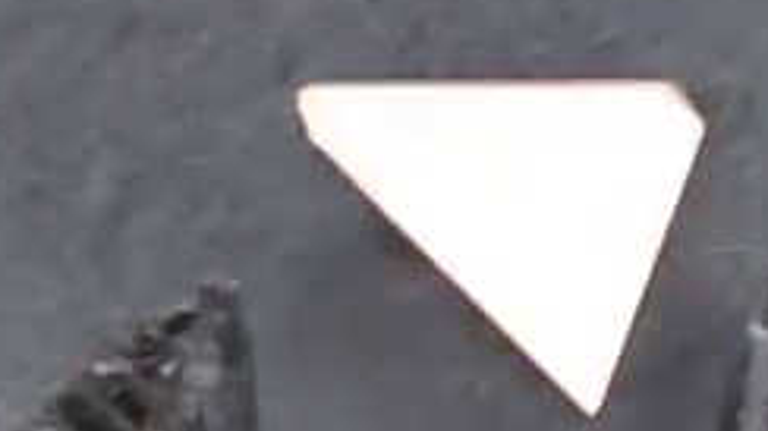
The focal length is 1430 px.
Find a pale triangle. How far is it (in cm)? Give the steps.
Location: (524, 187)
Edges: (436, 264), (617, 80)
Size in pixels = √((617 − 436)² + (264 − 80)²) = 258 px
True size ≈ 2.5 cm
Depth = focal length × true size / size in pixels = 1430 × 2.5 / 258 = 13.9 cm
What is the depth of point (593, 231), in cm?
13.8
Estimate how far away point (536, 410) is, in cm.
14.7
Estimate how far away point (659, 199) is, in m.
0.137
